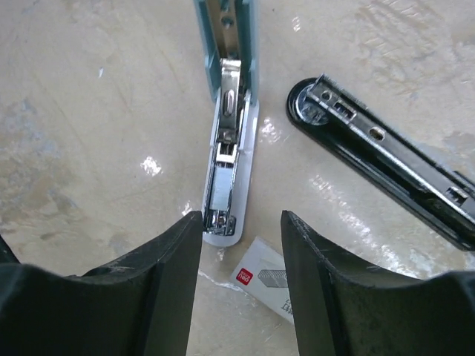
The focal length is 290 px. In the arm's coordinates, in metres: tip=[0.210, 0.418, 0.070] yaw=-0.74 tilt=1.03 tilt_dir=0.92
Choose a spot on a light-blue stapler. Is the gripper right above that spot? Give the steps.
Light-blue stapler: at (226, 148)
Going straight down, the gripper lands at: (252, 220)
Gap right in the image ≈ -0.014 m
Gap up in the image ≈ 0.043 m
Image right, in the arm's axes = (cos(yaw), sin(yaw)) = (cos(-0.74), sin(-0.74)) = (0.738, -0.674)
Image up, in the arm's axes = (-sin(yaw), cos(yaw)) = (0.674, 0.738)
Move = gap right × image right + gap up × image up = -0.014 × (0.738, -0.674) + 0.043 × (0.674, 0.738) = (0.019, 0.041) m
New position = tip + move = (0.210, 0.418) + (0.019, 0.041) = (0.229, 0.459) m
Length of the move = √(0.019² + 0.041²) = 0.045 m
Lined up (within 0.02 m)? 0.045 ≥ 0.02, so no
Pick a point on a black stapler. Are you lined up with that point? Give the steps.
Black stapler: at (386, 159)
Going straight down, the gripper lands at: (252, 220)
Gap right in the image ≈ 0.080 m
Gap up in the image ≈ 0.034 m
Image right, in the arm's axes = (cos(yaw), sin(yaw)) = (cos(-0.74), sin(-0.74)) = (0.738, -0.674)
Image up, in the arm's axes = (-sin(yaw), cos(yaw)) = (0.674, 0.738)
Move = gap right × image right + gap up × image up = 0.080 × (0.738, -0.674) + 0.034 × (0.674, 0.738) = (0.082, -0.029) m
New position = tip + move = (0.210, 0.418) + (0.082, -0.029) = (0.292, 0.389) m
Length of the move = √(0.082² + (-0.029)²) = 0.087 m
Lined up (within 0.02 m)? 0.087 ≥ 0.02, so no
